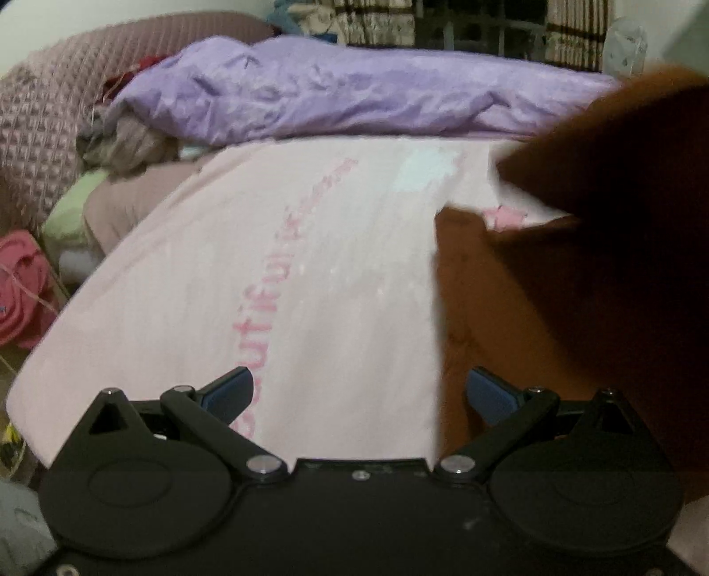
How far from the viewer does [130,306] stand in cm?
28.7

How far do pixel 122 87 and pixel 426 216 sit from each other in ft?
3.240

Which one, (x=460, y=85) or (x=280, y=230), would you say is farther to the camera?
(x=460, y=85)

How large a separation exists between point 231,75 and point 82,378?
0.760 metres

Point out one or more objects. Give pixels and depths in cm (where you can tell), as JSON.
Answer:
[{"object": "pink bed sheet", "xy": [288, 266], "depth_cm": 30.4}, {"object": "rumpled purple duvet", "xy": [333, 98], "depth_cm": 54.4}, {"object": "quilted mauve headboard", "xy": [44, 111]}, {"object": "large brown garment", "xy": [554, 310]}]

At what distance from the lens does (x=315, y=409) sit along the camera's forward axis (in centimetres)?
20.1

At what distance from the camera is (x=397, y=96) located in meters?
0.535

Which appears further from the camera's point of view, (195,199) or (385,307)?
(195,199)

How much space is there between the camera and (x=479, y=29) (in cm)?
210.8

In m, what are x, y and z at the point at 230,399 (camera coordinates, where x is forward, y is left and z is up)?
(0.116, 0.050, -0.041)

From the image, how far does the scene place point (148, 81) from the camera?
0.558 metres

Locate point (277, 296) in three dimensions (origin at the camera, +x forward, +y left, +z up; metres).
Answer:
(0.278, 0.071, -0.003)

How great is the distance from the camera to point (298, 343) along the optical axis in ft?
0.787

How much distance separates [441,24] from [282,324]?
3126 mm

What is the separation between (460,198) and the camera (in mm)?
367

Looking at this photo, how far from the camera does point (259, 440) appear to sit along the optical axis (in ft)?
0.614

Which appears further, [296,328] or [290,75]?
[290,75]

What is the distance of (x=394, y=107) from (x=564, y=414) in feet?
1.875
